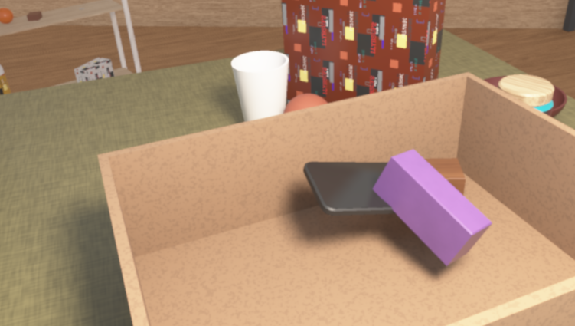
Tell me which of the cup at (261, 85) and the block at (431, 206) is more distant from the lens.
Answer:
the cup
Please report the distance between the lens and the spot at pixel (63, 204).
Answer:
around 25.4 inches
What's the as-the-crow-flies distance from the block at (431, 206) to the cup at (261, 85)?
Answer:
around 12.3 inches
How far apart, point to point, are the spot at pixel (217, 188) and the spot at pixel (63, 204)?
Answer:
around 8.4 inches
how far is the spot at pixel (390, 84) from the spot at pixel (436, 33) in real life
Answer:
around 3.3 inches
Nearer to camera: the spot at pixel (436, 33), or the spot at pixel (407, 166)?
Answer:
the spot at pixel (407, 166)
From where this photo was taken, how far away is the spot at pixel (217, 188)?
Answer:
around 21.7 inches
What's the distance from my viewpoint to the spot at pixel (459, 322)?
Answer:
around 12.3 inches
